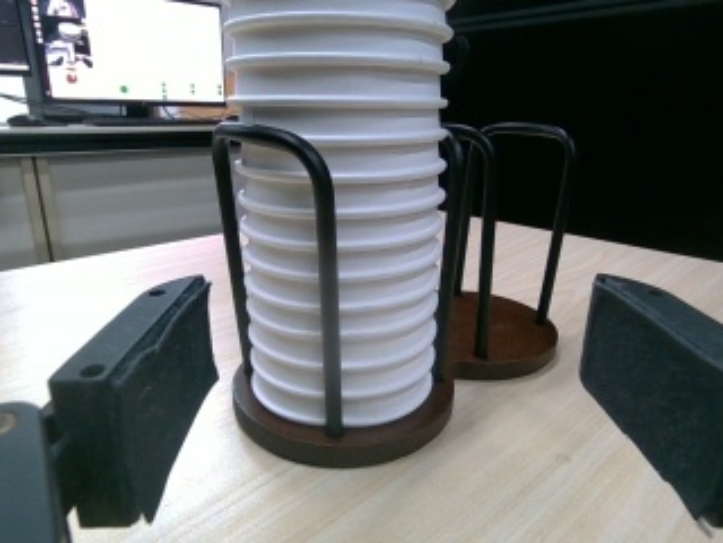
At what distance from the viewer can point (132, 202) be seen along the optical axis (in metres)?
1.404

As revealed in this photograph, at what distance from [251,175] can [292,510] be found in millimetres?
122

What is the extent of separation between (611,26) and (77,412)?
105.0cm

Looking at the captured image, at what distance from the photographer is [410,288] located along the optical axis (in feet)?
0.635

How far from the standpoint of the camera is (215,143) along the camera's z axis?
191 mm

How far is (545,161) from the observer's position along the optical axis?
3.218 ft

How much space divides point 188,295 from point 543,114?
3.497 feet

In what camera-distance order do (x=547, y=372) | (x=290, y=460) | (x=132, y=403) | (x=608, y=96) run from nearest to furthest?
1. (x=132, y=403)
2. (x=290, y=460)
3. (x=547, y=372)
4. (x=608, y=96)

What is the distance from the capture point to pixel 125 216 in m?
1.401

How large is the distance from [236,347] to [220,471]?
10.9cm

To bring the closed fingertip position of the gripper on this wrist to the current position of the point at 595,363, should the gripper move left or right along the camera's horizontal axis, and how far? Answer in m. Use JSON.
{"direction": "right", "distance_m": 0.038}

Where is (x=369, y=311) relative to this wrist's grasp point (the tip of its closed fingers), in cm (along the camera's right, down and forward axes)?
(-0.4, 0.8, 7.3)

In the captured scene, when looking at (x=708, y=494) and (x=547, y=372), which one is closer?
(x=708, y=494)

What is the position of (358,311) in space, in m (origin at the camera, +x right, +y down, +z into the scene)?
(-0.001, 0.015, 0.183)

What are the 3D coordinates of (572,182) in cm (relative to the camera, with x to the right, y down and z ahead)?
(11.9, -5.1, 28.0)

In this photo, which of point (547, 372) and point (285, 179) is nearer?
point (285, 179)

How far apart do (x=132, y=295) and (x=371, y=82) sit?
290 millimetres

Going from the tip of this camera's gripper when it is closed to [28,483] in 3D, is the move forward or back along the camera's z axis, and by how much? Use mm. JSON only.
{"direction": "back", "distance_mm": 61}

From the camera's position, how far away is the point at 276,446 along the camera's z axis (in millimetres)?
199

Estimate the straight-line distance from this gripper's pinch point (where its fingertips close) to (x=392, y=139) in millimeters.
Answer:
76

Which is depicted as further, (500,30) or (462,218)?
(500,30)

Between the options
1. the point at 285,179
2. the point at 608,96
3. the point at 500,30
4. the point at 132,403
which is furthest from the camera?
the point at 500,30

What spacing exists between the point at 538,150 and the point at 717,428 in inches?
39.61

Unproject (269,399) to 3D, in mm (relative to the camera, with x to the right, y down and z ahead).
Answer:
(-40, 55, 210)

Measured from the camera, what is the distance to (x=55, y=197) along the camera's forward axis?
127.4cm

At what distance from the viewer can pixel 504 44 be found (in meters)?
1.095

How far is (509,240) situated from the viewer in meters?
0.543
